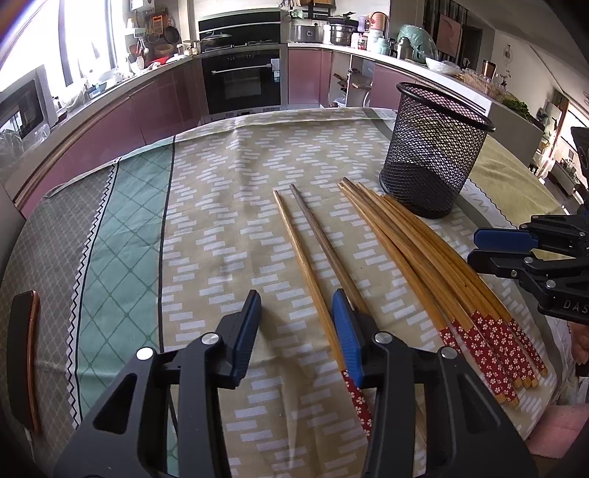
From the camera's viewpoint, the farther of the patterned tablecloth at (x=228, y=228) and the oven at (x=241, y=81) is the oven.
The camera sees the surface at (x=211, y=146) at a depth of 23.6 centimetres.
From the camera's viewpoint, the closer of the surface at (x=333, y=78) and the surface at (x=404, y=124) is the surface at (x=404, y=124).
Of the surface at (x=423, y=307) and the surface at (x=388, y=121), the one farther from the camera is the surface at (x=388, y=121).
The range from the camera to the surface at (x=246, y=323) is 9.3 centimetres.
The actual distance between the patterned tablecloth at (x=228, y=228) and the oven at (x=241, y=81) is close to 230.4 centimetres.
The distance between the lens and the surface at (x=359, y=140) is 26.1 centimetres.
